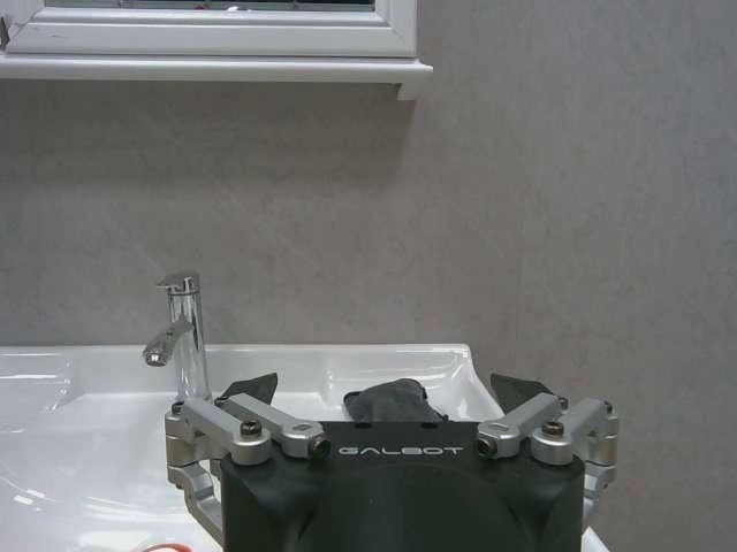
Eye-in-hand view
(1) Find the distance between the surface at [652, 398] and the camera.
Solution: 693 mm.
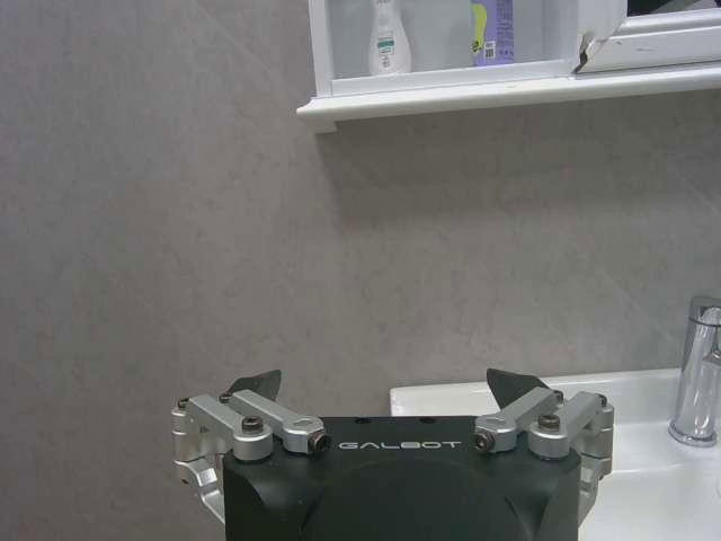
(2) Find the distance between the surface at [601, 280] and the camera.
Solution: 657 mm.
